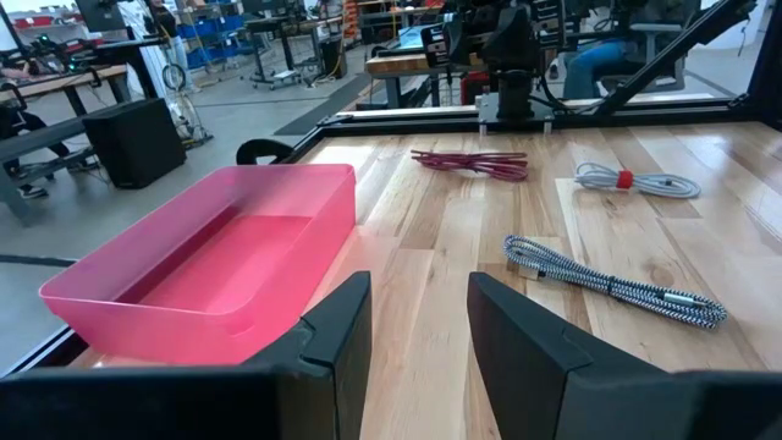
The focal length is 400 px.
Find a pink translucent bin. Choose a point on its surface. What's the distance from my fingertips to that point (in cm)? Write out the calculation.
Where the fingertips would meet: at (430, 293), depth ≈ 11.0 cm
Pink translucent bin: at (208, 269), depth ≈ 40.9 cm
Ahead = object depth − fingertip depth = 40.9 − 11.0 = 29.9 cm
Right of the fingertips ≈ -20.3 cm
Down from the fingertips ≈ 2.8 cm
Distance = √(ahead² + right² + down²) = √(29.9² + (-20.3)² + 2.8²) = 36.2 cm
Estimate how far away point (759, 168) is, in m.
0.463
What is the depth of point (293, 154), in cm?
66.2
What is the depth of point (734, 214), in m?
0.387
